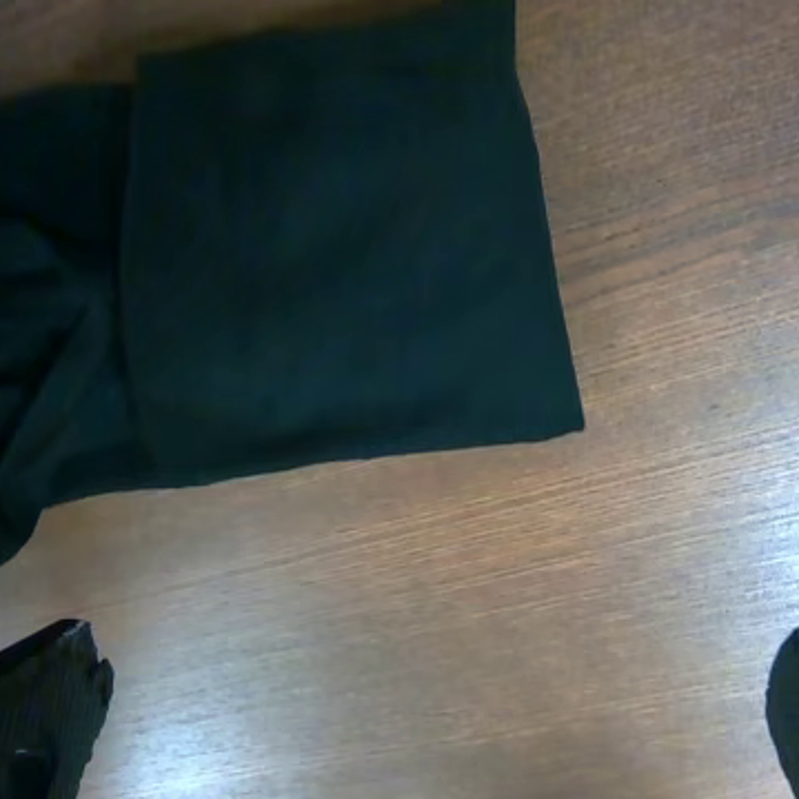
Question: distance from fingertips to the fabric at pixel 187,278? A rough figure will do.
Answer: 21 cm

